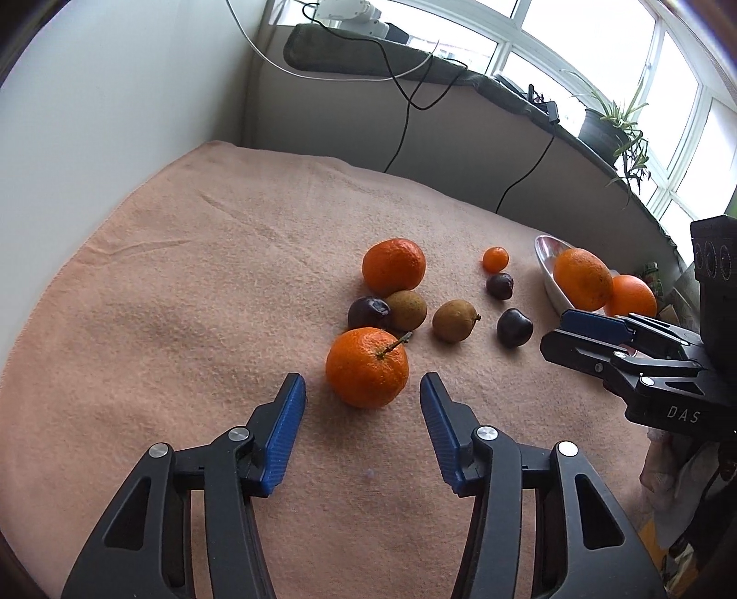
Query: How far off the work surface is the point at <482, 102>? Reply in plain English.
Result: It's 0.142 m up.
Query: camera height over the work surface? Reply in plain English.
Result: It's 0.122 m up.
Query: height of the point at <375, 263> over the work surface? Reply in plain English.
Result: Its height is 0.019 m.
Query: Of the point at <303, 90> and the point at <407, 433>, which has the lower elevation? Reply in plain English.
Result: It's the point at <407, 433>.
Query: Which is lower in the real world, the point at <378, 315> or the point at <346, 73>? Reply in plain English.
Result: The point at <378, 315> is lower.
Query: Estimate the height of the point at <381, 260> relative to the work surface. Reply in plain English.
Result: Its height is 0.022 m.
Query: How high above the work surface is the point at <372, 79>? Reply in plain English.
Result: Its height is 0.112 m.
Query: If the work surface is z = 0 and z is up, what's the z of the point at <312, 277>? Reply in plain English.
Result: Its height is 0.000 m.
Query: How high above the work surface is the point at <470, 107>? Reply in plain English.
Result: Its height is 0.123 m.
